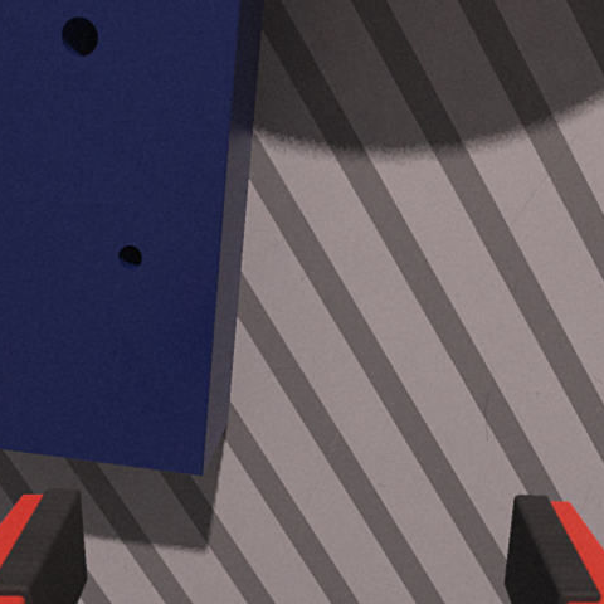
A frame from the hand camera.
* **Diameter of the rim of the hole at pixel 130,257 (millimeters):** 6
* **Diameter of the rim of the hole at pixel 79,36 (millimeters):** 8
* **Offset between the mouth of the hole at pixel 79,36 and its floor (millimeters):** 13
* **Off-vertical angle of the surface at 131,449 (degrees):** 90
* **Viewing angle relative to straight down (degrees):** 15
